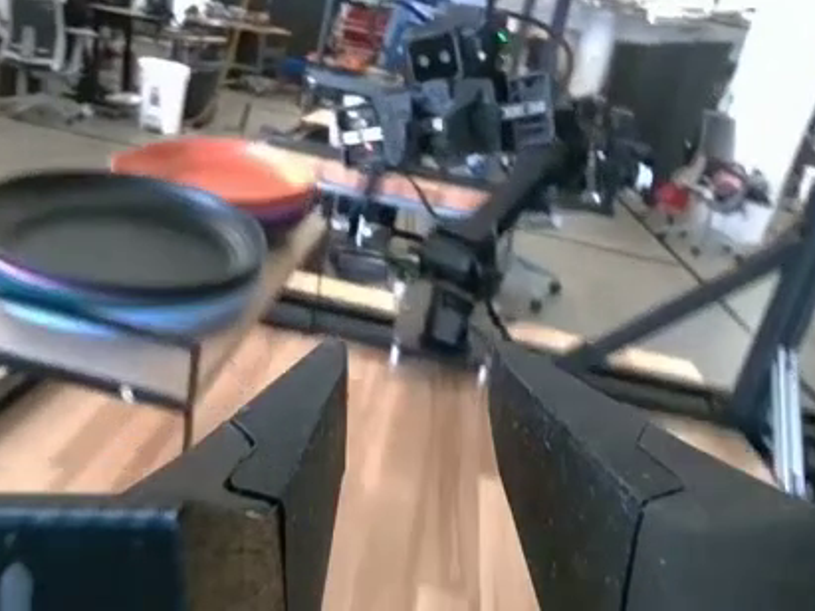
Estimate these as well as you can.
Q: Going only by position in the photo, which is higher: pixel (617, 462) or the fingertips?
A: the fingertips
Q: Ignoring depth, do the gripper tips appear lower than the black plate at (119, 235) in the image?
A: yes
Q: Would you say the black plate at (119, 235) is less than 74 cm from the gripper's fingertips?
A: yes
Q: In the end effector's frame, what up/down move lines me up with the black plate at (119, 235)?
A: down 8.8 cm
